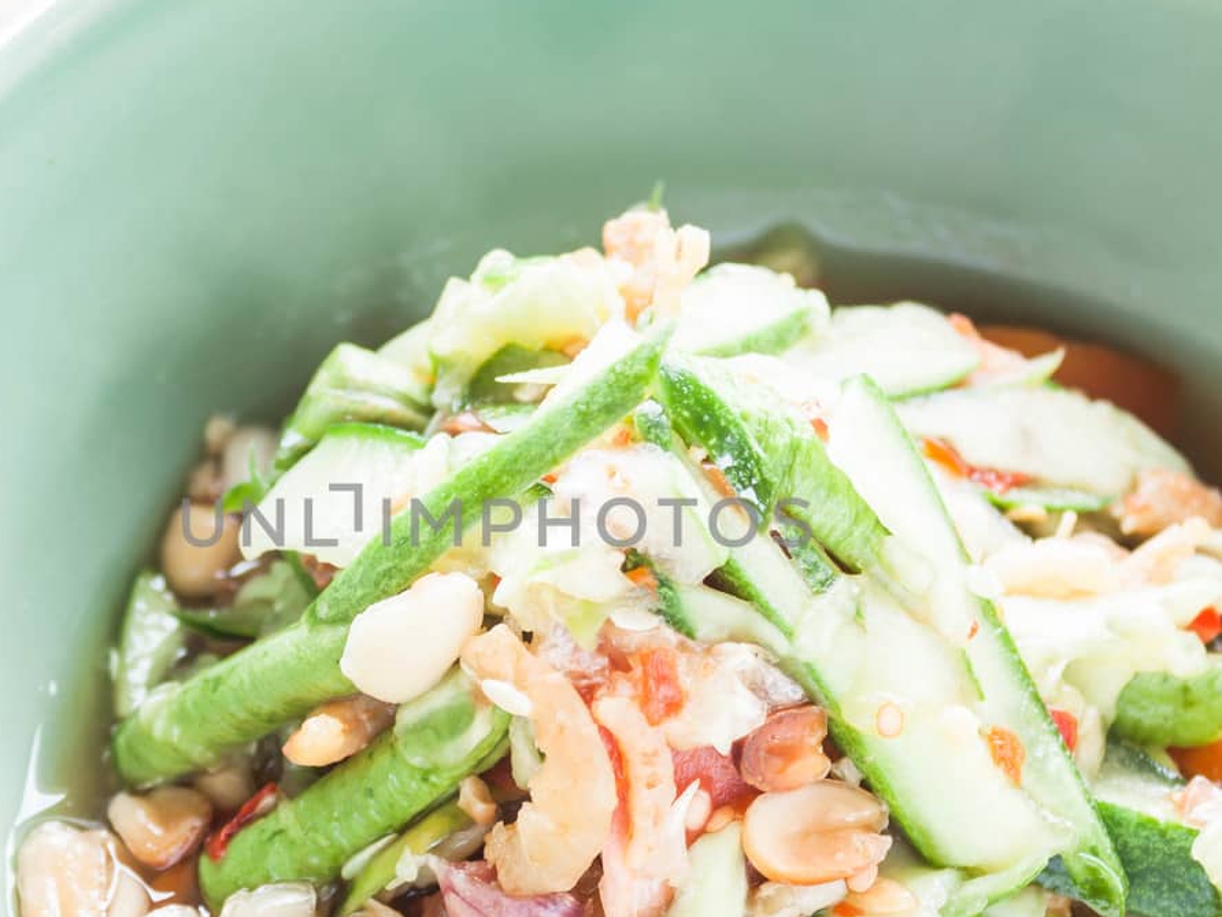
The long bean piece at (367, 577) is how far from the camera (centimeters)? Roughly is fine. 32
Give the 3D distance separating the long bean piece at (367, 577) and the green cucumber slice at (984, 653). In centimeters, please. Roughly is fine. 6
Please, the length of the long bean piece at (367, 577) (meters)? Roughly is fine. 0.07
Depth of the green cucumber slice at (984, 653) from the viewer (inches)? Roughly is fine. 13
